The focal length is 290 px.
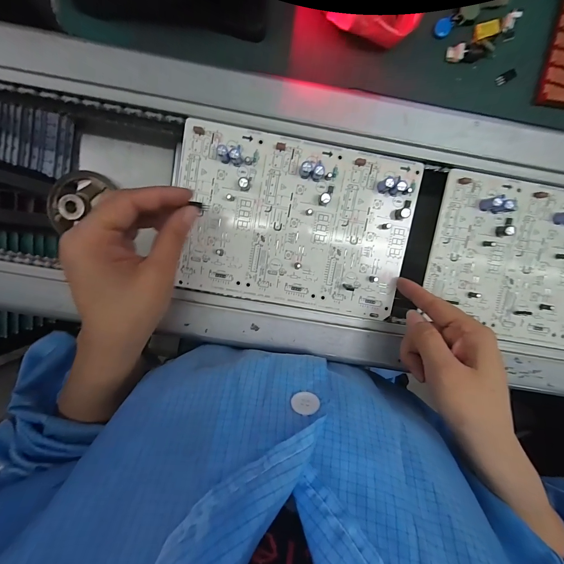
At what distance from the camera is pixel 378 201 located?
0.279m

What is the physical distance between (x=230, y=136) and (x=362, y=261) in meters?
0.173

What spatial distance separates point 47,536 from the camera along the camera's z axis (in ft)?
0.468

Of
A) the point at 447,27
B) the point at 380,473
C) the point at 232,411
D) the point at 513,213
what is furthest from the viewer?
the point at 513,213

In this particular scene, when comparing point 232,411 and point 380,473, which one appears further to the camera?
point 232,411

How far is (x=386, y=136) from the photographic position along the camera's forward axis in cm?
26.9

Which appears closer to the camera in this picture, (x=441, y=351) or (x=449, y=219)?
(x=441, y=351)

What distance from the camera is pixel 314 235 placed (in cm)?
28.2

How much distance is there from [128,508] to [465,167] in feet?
1.200

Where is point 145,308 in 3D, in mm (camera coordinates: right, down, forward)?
(-93, 18, 195)

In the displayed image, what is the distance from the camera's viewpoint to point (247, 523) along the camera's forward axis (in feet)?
0.436

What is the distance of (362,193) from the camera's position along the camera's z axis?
27.7 cm

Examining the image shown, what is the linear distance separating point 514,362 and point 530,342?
0.097 feet

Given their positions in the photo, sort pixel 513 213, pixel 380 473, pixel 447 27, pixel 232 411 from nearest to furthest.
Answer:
pixel 380 473
pixel 232 411
pixel 447 27
pixel 513 213

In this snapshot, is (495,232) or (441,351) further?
(495,232)

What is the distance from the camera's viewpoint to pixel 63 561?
0.453 feet

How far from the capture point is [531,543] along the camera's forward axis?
19.3 centimetres

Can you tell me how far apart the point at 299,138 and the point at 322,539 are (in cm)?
29.1

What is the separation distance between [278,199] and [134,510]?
9.84 inches

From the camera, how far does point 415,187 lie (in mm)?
277

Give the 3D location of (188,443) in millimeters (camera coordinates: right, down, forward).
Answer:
(-60, 104, 184)

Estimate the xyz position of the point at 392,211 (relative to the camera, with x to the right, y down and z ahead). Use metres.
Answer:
(0.108, -0.069, 0.280)

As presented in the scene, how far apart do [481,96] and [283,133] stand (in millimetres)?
183
